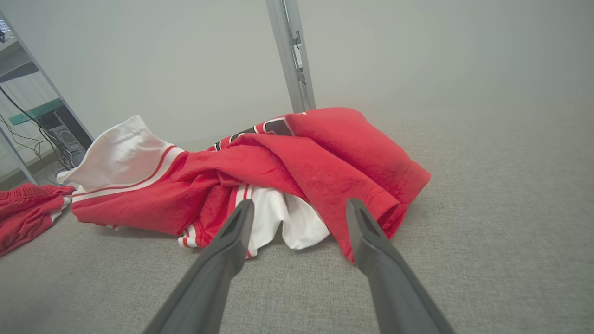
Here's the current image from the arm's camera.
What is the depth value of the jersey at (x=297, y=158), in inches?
7.3 in.

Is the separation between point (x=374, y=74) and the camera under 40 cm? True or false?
False.

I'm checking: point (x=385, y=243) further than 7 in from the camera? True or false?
False.

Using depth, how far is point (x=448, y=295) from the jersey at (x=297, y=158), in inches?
5.4 in.

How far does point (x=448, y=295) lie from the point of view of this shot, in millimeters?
138 mm.

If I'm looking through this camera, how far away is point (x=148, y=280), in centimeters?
20.1 cm.

